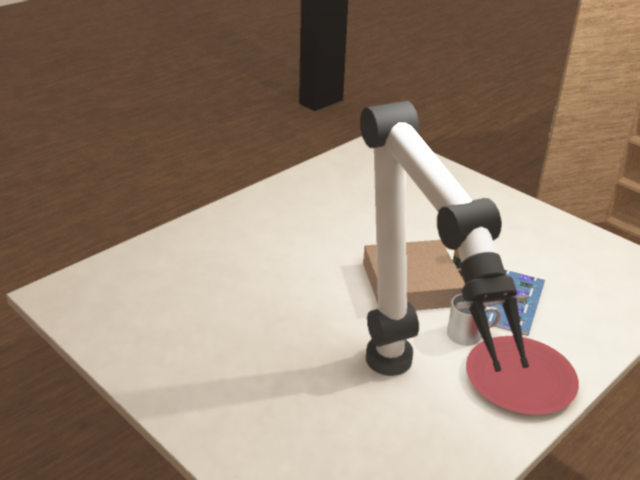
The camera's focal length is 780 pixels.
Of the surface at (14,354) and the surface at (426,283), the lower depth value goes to the surface at (426,283).
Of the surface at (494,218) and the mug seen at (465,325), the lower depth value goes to the surface at (494,218).
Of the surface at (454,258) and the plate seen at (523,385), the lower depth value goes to the plate seen at (523,385).
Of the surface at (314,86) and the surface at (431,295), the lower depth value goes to the surface at (431,295).
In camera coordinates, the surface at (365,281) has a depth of 6.1 ft.
